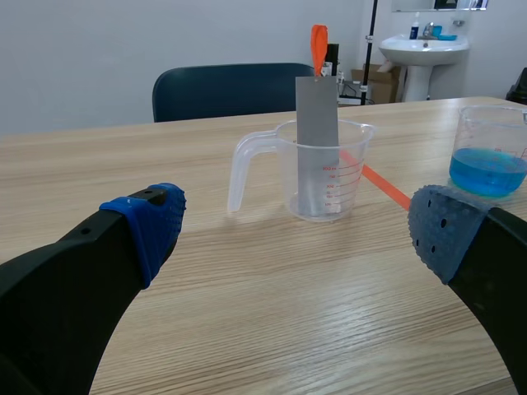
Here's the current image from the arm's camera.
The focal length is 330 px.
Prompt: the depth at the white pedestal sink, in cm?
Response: 238.2 cm

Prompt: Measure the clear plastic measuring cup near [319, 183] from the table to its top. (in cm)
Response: 8.8 cm

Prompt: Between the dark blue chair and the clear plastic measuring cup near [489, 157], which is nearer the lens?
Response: the clear plastic measuring cup

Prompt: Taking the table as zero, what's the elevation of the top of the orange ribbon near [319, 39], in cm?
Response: 17.2 cm

